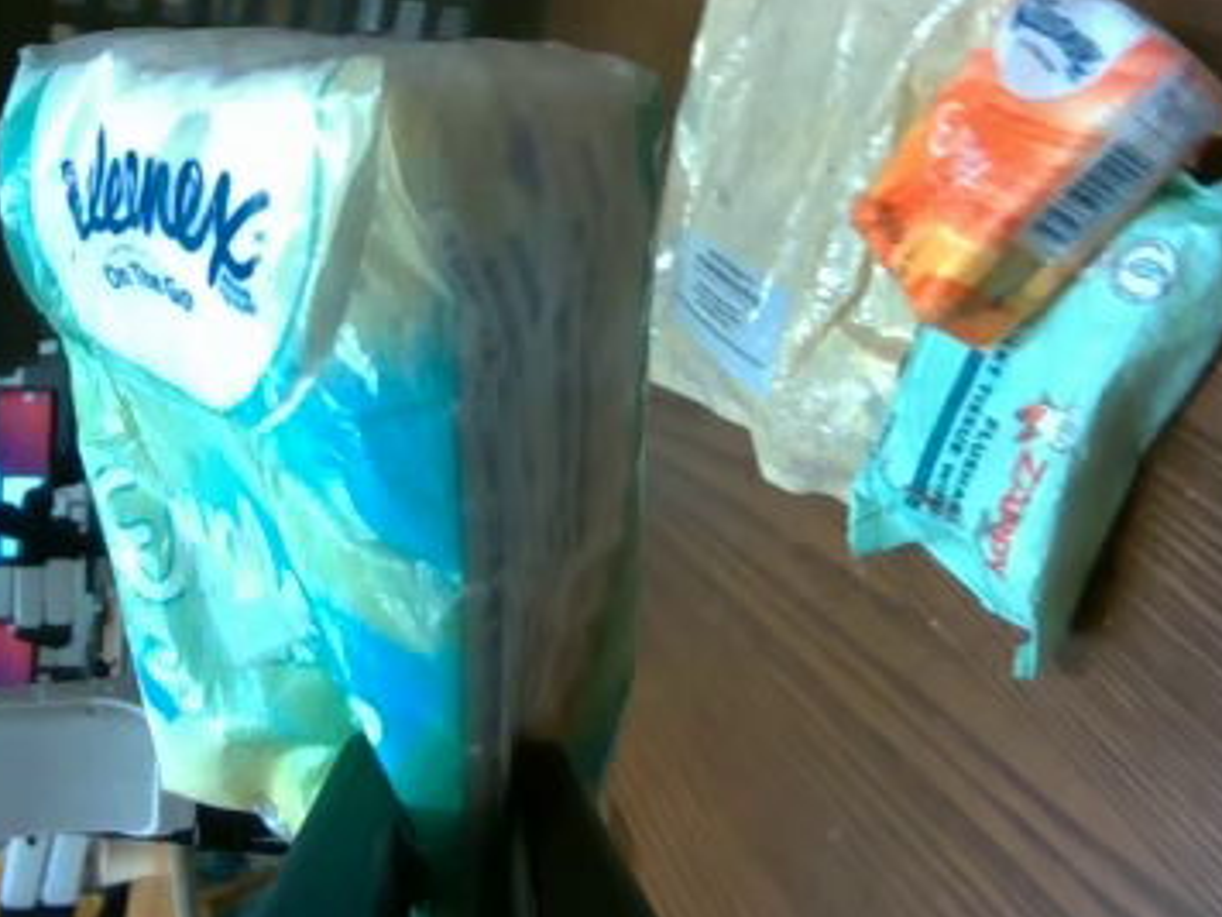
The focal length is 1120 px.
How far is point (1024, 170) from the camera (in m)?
0.236
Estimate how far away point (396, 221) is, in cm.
7.1
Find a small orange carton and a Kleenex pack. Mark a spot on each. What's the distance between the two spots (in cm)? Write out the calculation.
Small orange carton: at (1082, 111), depth: about 22.9 cm
Kleenex pack: at (327, 221), depth: about 7.2 cm
Difference across the image: about 14.1 cm
Depth difference = 22.9 - 7.2 = 15.7 cm
Straight-line distance = sqrt(difference across the image^2 + depth difference^2) = sqrt(14.1^2 + 15.7^2) = 21.1 cm
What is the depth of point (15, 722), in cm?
45.5
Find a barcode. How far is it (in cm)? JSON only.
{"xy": [1127, 170], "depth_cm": 23.0}
